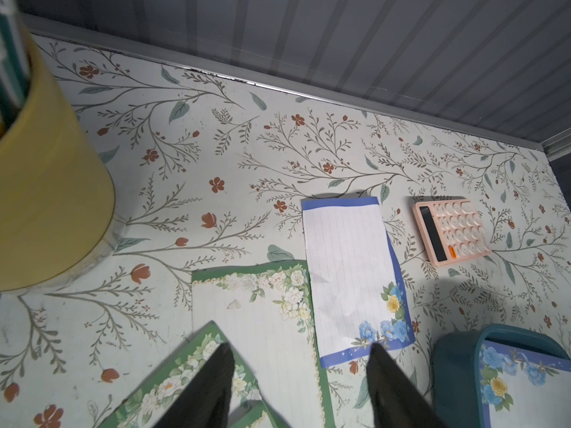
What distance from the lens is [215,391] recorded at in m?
0.08

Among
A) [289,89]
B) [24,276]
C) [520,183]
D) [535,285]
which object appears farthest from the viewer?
[520,183]

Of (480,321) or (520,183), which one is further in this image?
(520,183)

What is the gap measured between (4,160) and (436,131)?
516 millimetres

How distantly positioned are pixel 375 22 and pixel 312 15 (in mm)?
85

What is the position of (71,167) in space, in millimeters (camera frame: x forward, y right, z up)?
(135, -110, 23)

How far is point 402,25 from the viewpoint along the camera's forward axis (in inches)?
12.59

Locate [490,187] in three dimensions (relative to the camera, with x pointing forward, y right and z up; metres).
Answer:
(0.431, 0.372, 0.045)

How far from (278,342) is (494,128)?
0.62 metres

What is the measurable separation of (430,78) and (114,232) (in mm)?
478

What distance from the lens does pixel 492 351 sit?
0.26m

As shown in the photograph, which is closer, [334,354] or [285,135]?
[334,354]

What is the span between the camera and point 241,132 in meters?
0.31

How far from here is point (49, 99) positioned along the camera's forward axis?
0.11 meters

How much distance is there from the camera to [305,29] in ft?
1.05

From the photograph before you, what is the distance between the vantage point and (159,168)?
265 mm

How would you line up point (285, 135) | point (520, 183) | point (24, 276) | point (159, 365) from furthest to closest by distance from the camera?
1. point (520, 183)
2. point (285, 135)
3. point (159, 365)
4. point (24, 276)

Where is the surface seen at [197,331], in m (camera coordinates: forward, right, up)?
(0.228, -0.078, -0.098)

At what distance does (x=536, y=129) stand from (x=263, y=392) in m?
0.75

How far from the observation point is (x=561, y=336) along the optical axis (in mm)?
367

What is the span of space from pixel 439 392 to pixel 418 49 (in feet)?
1.37

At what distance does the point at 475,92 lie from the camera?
0.43 meters

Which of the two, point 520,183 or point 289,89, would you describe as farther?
point 520,183
